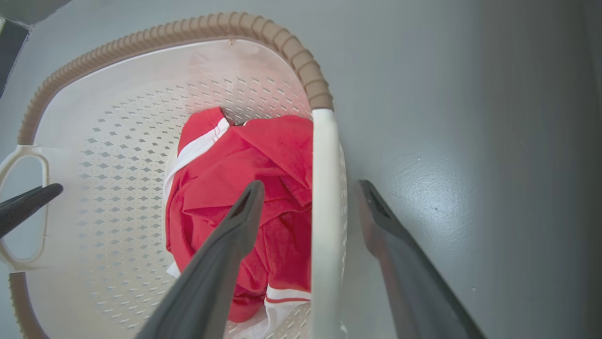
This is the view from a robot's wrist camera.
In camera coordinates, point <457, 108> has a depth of 20 centimetres.
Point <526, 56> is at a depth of 18 centimetres.
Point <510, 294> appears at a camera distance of 17 centimetres.
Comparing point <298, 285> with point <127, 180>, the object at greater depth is point <127, 180>.
